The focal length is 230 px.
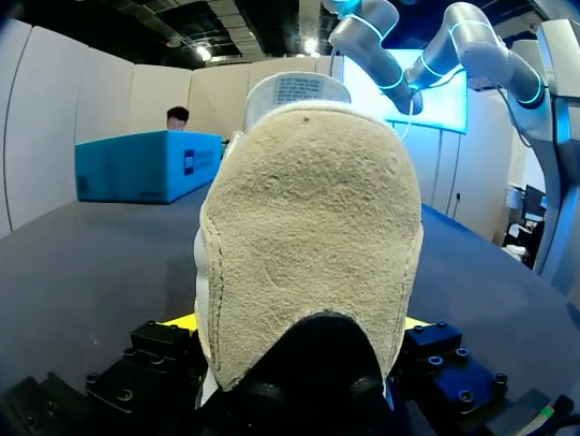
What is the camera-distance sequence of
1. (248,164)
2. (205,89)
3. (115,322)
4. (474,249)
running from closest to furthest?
(248,164), (115,322), (474,249), (205,89)

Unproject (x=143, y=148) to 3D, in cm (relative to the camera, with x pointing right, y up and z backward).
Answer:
(-28.1, 13.4, -35.3)

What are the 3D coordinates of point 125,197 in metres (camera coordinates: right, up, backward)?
(-0.344, 0.047, -0.383)

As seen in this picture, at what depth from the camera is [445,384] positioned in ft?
0.123

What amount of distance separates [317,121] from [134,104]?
2.697 meters

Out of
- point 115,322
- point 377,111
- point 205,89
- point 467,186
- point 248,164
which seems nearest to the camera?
point 248,164

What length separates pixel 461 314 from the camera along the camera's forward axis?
0.471 ft

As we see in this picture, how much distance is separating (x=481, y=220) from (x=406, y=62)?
6.405ft

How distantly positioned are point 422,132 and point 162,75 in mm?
2923

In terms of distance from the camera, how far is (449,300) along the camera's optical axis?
0.165 metres

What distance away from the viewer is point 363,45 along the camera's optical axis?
1.254ft

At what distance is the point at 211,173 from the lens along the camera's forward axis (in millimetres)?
638

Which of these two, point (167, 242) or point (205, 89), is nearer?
point (167, 242)

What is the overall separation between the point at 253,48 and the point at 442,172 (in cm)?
449.3

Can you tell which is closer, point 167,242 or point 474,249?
point 167,242

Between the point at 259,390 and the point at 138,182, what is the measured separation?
455 millimetres

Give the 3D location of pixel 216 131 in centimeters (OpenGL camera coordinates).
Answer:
(-87.0, 101.4, -242.9)

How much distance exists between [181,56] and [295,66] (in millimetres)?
3854

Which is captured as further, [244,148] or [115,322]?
[115,322]

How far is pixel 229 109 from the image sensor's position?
234.3cm

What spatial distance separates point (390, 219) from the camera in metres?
0.058

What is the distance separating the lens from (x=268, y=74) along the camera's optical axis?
213.2cm

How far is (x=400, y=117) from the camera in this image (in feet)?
4.787
